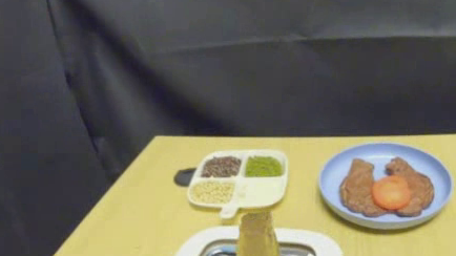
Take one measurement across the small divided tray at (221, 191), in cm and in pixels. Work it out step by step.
Physical span ≈ 16.6 cm
Opposite edges: (189, 184), (286, 184)
Span in pixels = 286 - 189 = 97 px
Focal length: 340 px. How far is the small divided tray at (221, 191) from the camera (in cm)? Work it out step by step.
Distance = focal length · physical span / span in pixels = 340 · 16.6 / 97 = 58.2 cm
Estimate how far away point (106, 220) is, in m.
0.491
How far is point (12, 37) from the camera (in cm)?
60.6
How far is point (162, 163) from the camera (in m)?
0.670
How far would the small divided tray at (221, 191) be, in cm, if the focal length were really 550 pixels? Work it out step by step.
Distance = focal length · physical span / span in pixels = 550 · 16.6 / 97 = 94.1 cm
